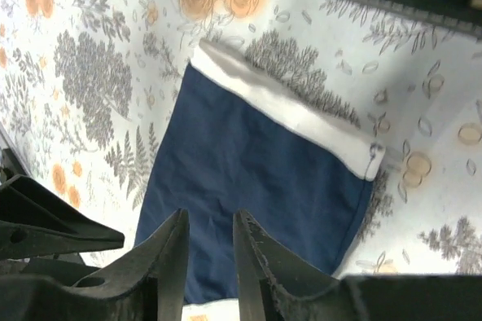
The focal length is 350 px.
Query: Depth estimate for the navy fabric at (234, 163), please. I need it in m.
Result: Depth: 0.236 meters.
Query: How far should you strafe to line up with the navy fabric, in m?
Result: For the navy fabric: 0.015 meters to the right.
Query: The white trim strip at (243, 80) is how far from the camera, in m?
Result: Approximately 0.222 meters.
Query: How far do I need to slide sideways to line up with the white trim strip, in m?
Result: That's 0.020 meters to the right.
